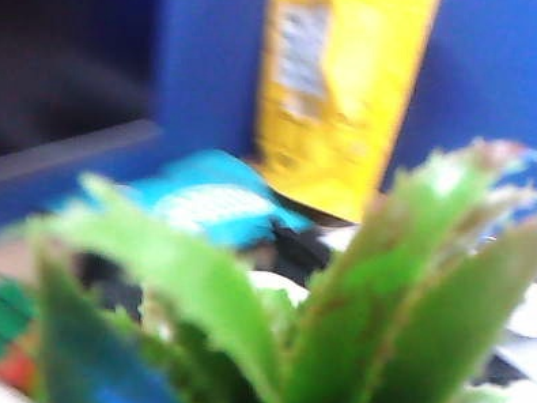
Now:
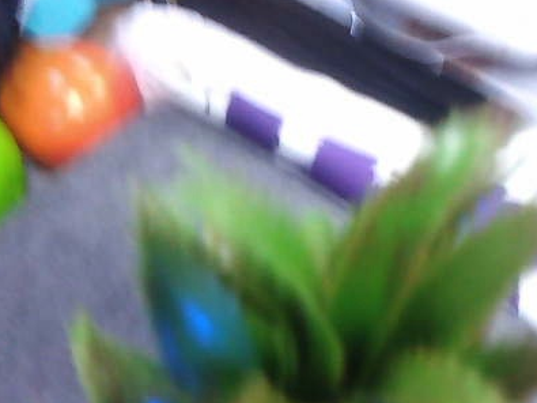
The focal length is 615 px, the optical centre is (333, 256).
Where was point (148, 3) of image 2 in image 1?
hidden
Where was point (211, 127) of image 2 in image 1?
hidden
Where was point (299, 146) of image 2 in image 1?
hidden
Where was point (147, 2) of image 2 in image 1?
hidden
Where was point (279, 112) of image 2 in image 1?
hidden
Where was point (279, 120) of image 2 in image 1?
hidden
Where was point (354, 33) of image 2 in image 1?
hidden
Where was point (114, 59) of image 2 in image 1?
hidden
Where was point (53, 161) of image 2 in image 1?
hidden
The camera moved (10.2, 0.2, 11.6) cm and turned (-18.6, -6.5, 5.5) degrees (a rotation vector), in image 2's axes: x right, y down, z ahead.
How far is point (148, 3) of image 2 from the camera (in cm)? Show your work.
Match in image 1: hidden, so can't triangulate
Estimated depth ≈ 42.5 cm
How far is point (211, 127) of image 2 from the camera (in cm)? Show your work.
Match in image 1: hidden, so can't triangulate
Estimated depth ≈ 33.6 cm
